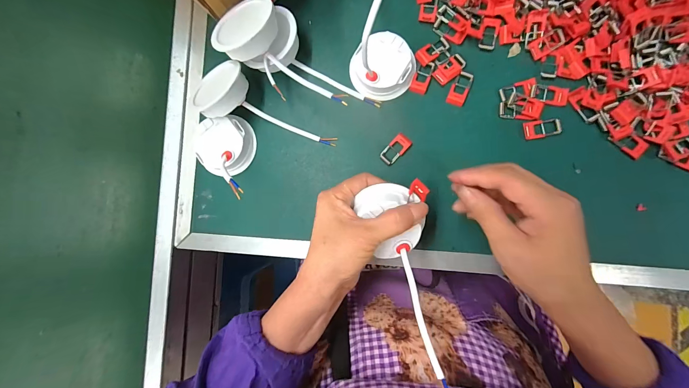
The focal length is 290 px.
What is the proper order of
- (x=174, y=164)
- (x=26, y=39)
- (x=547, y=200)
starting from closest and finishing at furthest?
(x=547, y=200) → (x=174, y=164) → (x=26, y=39)

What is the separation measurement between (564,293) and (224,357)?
0.930 ft

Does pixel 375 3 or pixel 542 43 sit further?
pixel 542 43

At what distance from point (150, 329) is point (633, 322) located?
1.340 metres

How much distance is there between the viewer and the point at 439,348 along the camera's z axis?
0.277 meters

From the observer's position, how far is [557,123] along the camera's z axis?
0.300m

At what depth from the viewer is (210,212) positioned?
34.9 centimetres

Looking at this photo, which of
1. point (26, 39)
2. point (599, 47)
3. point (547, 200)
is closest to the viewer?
point (547, 200)

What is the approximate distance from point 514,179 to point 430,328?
0.174 metres

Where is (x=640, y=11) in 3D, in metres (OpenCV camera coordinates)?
(0.281, -0.174, 0.276)

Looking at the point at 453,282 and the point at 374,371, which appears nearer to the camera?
the point at 374,371

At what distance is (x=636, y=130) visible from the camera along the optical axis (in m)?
0.293

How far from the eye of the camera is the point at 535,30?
0.303m

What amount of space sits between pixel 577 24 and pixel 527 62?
0.055m

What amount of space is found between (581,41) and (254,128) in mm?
362

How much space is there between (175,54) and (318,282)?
330 mm

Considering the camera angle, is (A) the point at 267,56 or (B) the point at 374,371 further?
(A) the point at 267,56

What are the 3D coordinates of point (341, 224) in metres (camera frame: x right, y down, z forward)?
(-0.003, 0.025, 0.240)

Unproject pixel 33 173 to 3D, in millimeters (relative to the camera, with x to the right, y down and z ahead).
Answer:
(-430, -29, 400)

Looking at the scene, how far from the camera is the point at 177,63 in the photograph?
0.357m

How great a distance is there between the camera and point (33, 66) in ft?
1.255

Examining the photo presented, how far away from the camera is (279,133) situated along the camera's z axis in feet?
1.111

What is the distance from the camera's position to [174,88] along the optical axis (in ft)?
1.165
